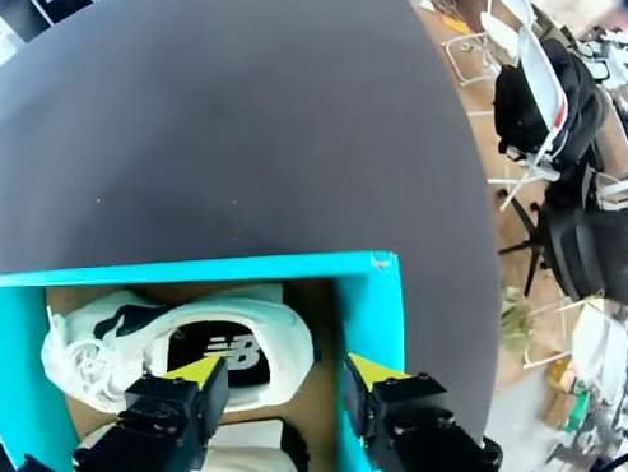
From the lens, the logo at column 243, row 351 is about 8 inches away.
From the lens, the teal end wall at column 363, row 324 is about 7 inches away.
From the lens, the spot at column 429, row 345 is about 11 inches away.
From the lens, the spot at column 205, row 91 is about 11 inches away.
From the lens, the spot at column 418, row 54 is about 13 inches away.
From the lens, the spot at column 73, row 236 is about 9 inches away.
